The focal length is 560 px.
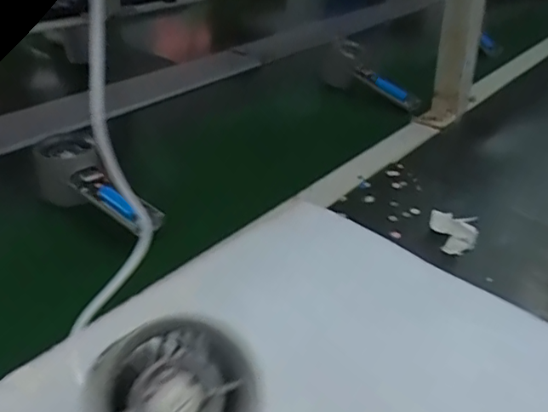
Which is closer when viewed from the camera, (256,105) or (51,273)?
(51,273)

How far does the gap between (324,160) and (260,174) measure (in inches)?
4.11

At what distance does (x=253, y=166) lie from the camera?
0.870 metres

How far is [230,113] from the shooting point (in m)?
0.860

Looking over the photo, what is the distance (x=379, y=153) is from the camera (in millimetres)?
675

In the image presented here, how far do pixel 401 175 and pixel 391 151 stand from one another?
0.078 metres

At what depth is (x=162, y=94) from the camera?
0.864 meters

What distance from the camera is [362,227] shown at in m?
0.500

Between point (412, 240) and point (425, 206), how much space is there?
0.206ft

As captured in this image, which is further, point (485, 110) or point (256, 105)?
point (485, 110)

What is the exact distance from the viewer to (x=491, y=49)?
1.017 metres

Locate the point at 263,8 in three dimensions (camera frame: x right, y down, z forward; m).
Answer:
(-0.029, -0.536, 1.517)

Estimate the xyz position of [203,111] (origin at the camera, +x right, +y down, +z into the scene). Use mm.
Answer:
(-109, -146, 866)

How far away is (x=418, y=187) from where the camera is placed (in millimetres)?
596

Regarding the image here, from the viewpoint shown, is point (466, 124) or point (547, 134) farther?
point (547, 134)

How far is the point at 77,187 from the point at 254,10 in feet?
3.723

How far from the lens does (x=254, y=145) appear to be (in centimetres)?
86.2

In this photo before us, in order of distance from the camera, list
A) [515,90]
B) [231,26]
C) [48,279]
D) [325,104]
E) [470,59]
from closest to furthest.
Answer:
[48,279], [470,59], [325,104], [515,90], [231,26]

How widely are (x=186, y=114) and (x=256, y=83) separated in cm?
11.9

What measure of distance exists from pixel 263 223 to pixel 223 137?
388 mm

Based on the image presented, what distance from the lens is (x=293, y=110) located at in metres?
0.846

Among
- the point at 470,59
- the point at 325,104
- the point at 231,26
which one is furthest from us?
the point at 231,26

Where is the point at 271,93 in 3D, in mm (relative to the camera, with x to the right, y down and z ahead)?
(-3, -172, 849)
